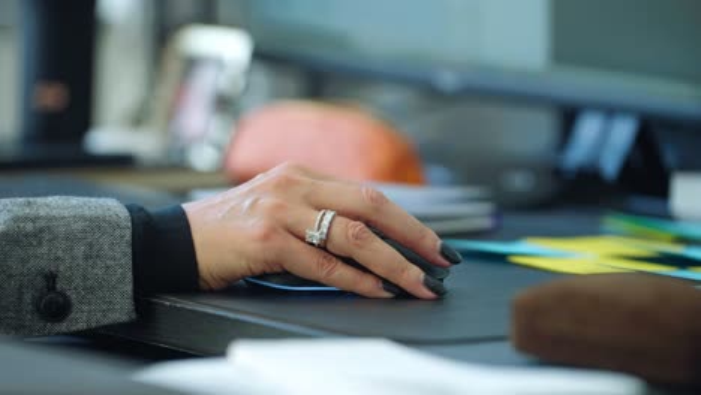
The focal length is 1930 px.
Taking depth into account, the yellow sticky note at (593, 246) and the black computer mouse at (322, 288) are 1ft apart.
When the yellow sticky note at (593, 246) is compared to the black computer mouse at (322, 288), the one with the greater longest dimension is the black computer mouse.
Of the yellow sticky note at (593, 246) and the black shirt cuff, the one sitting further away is the yellow sticky note.
